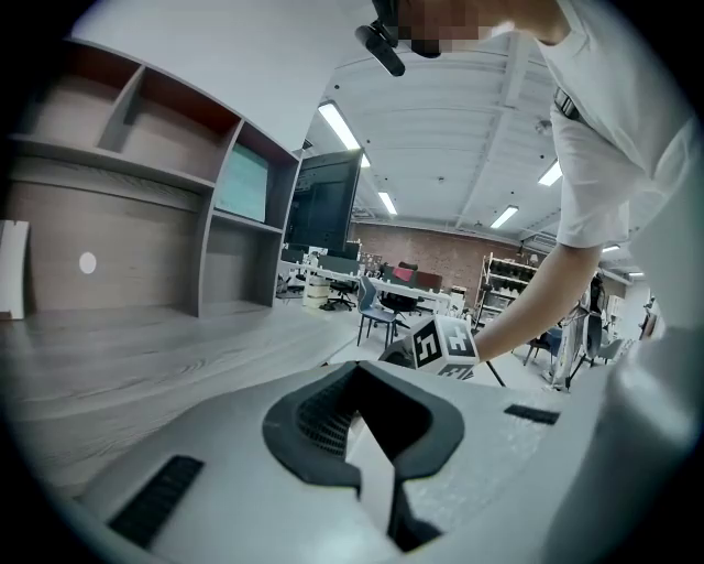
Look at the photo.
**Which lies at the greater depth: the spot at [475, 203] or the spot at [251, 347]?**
The spot at [475, 203]

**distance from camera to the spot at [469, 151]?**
Approx. 1.76 m

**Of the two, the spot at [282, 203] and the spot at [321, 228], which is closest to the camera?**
The spot at [282, 203]

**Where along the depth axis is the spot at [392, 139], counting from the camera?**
Approx. 2.01 m

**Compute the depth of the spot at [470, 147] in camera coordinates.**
Approx. 1.67 m

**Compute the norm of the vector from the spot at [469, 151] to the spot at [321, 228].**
Approx. 2.55 m

